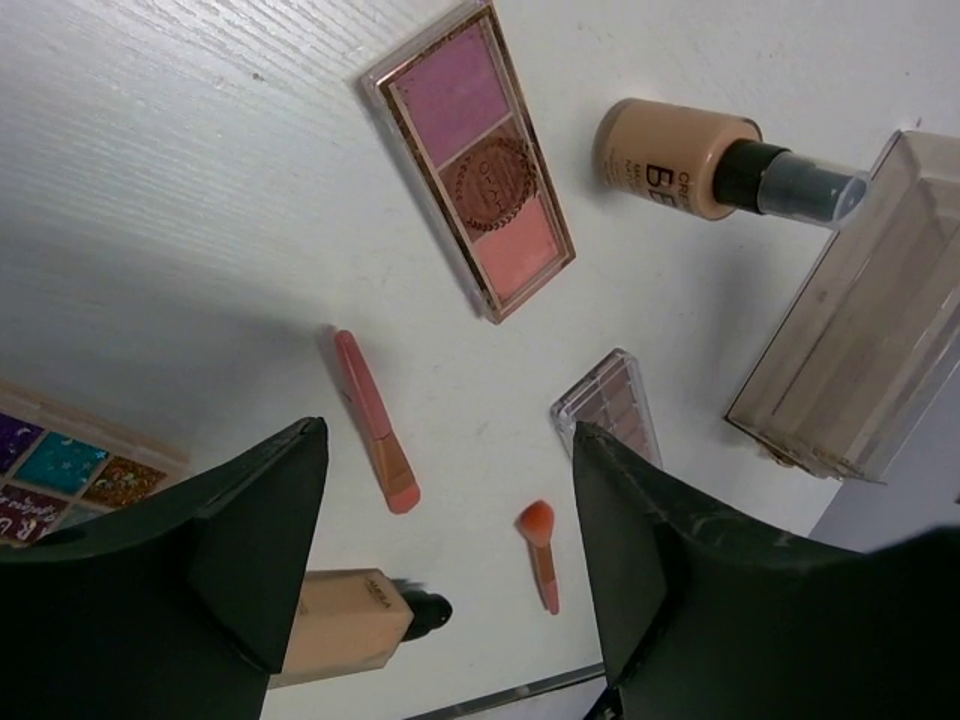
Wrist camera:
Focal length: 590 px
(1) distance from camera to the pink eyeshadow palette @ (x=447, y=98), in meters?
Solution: About 0.184m from the camera.
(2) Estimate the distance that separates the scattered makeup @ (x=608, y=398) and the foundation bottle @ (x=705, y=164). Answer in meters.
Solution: Around 0.142m, point to point.
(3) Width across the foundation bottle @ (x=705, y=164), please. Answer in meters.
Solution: 0.034m
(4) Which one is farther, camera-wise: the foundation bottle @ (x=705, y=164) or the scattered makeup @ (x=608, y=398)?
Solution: The more distant is the scattered makeup.
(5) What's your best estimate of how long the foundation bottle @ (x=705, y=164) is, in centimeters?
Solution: Looks like 9.8cm.
